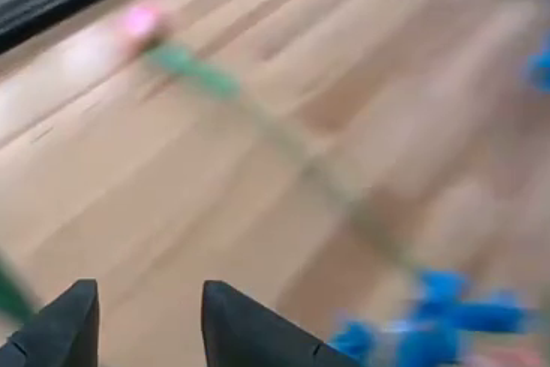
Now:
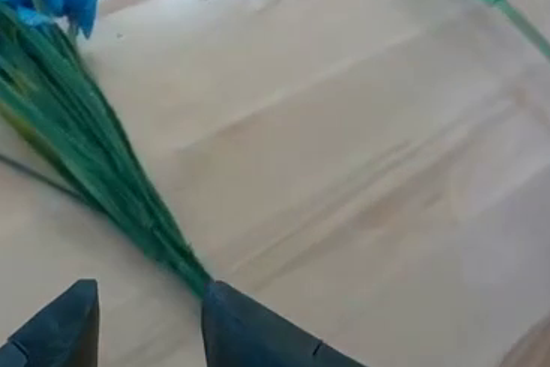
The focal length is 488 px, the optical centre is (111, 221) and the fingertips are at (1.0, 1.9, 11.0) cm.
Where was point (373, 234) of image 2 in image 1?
[165, 272]
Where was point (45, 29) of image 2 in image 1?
out of view
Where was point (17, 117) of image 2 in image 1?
out of view
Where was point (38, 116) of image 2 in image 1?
out of view
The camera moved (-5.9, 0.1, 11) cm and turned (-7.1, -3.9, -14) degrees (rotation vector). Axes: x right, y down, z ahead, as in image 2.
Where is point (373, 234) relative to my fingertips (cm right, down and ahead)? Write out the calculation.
In image 1: (165, 272)
Lens distortion: small
Corrected for the turn = (165, 272) rotated by (7.1, 3.9, 14) degrees = (191, 228)
Disparity in x = 191 - 373 = -182 px
Pixels from centre = 191 - 111 = 80 px
Depth = (focal length × move right - pixels from centre × move ahead) / disparity = (488 × (-5.9) - 80 × 11) / (-182) = (-2879.2 - 880) / (-182) = -3759.2 / (-182) = 20.7 cm
Right of the camera ≈ 11.3 cm
Down from the camera ≈ 0.6 cm
From the fingertips = (right, down, depth) - fingertips = (11.3, 0.6, 20.7) - (1.0, 1.9, 11.0) = (10.3, -1.3, 9.7) cm
Would the fingertips close on that exact spot? no
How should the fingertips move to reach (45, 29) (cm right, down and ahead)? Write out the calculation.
In image 1: out of view, so can't triangulate
Estimated depth ≈ 21.4 cm
Right of the camera = (x - centre x) × depth / focal length = (45 - 111) × 21.4 / 488 = -2.9 cm
Down from the camera = (y - centre y) × depth / focal length = (29 - 221) × 21.4 / 488 = -8.4 cm
From the fingertips = (right, down, depth) - fingertips = (-2.9, -8.4, 21.4) - (1.0, 1.9, 11.0) = (-3.9, -10.3, 10.4) cm
Would the fingertips close on that exact spot? no
